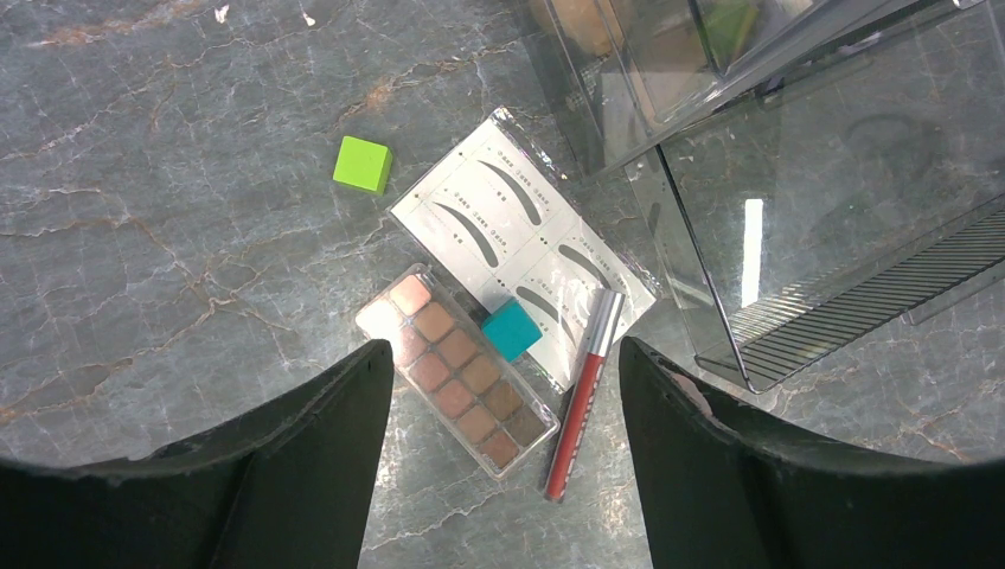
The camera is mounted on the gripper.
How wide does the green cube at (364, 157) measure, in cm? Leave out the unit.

2.8

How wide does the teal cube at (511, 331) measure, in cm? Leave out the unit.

2.5

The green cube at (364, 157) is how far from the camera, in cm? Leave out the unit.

27.4

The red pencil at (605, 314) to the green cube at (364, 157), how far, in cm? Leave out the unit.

16.5

